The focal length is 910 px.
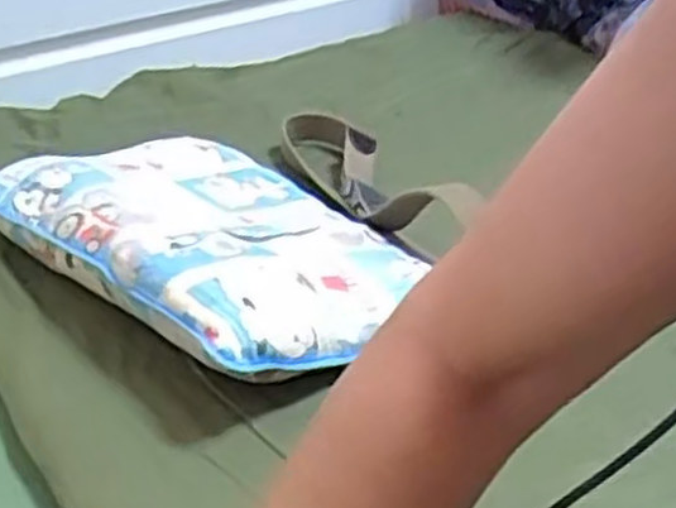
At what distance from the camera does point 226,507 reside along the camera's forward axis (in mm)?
571

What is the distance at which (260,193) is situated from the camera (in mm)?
854

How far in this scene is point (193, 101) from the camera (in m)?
1.188

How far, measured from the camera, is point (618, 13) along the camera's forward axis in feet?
4.445

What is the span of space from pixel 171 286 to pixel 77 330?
0.454ft

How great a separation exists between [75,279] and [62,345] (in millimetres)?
68

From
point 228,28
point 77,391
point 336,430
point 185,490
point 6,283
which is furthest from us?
point 228,28

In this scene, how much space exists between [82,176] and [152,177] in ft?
0.212

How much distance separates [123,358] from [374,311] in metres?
0.194

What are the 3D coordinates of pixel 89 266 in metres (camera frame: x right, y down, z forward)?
(-0.197, 0.010, 0.711)

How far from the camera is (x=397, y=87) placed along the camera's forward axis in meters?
1.225

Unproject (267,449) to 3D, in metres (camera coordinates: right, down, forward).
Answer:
(-0.047, 0.129, 0.602)

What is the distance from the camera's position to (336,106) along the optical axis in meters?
1.198

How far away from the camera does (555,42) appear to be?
4.304 feet

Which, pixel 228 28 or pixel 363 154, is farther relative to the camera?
pixel 228 28

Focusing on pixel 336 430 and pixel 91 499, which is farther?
pixel 91 499

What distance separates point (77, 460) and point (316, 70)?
2.665 feet

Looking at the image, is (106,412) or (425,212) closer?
(106,412)

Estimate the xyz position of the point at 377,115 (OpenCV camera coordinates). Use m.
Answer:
(0.050, -0.178, 1.177)

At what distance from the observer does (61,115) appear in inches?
43.20

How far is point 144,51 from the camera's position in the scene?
141.9cm

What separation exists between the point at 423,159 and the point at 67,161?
18.17 inches

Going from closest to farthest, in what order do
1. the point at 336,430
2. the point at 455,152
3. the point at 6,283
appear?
the point at 336,430
the point at 6,283
the point at 455,152
